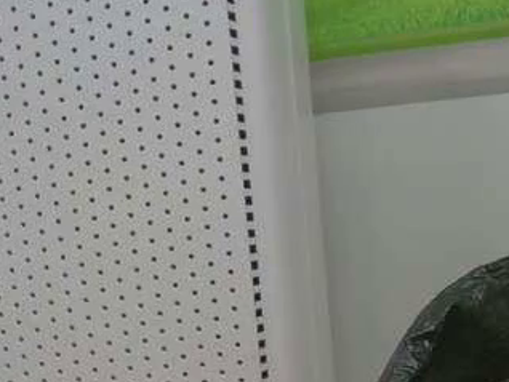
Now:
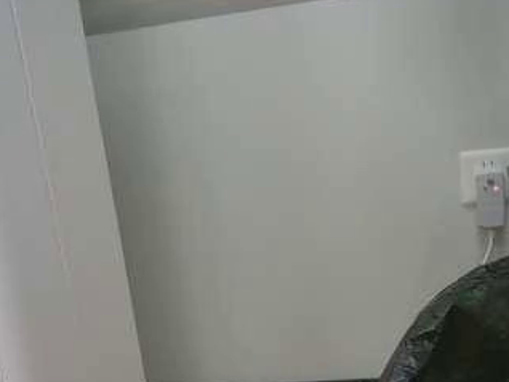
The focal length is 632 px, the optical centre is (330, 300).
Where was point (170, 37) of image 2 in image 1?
[350, 124]
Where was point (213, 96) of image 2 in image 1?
[389, 182]
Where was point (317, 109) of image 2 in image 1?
[496, 198]
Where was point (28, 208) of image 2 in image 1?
[306, 301]
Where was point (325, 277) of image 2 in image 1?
hidden
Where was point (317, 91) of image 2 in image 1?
[497, 180]
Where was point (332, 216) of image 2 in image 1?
hidden
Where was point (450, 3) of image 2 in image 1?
out of view
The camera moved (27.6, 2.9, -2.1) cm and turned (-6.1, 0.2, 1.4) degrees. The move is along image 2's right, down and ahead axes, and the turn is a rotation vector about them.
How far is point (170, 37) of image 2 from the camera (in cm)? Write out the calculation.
Match in image 1: (350, 124)
Lens distortion: small
Corrected for the turn = (350, 124) rotated by (6.1, -0.2, -1.4) degrees = (343, 49)
Shift in x = 343 - 170 = 173 px
Pixels from centre = 343 - 330 = 13 px
Depth = (focal length × move right - pixels from centre × move ahead) / shift = (632 × 27.6 - 13 × (-2.1)) / 173 = (17443.2 - (-27.3)) / 173 = 17470.5 / 173 = 101.0 cm
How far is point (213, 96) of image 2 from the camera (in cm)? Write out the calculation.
Match in image 1: (389, 182)
Lens distortion: small
Corrected for the turn = (389, 182) rotated by (6.1, -0.2, -1.4) degrees = (384, 109)
Shift in x = 384 - 213 = 171 px
Pixels from centre = 384 - 330 = 54 px
Depth = (focal length × move right - pixels from centre × move ahead) / shift = (632 × 27.6 - 54 × (-2.1)) / 171 = (17443.2 - (-113.4)) / 171 = 17556.6 / 171 = 102.7 cm
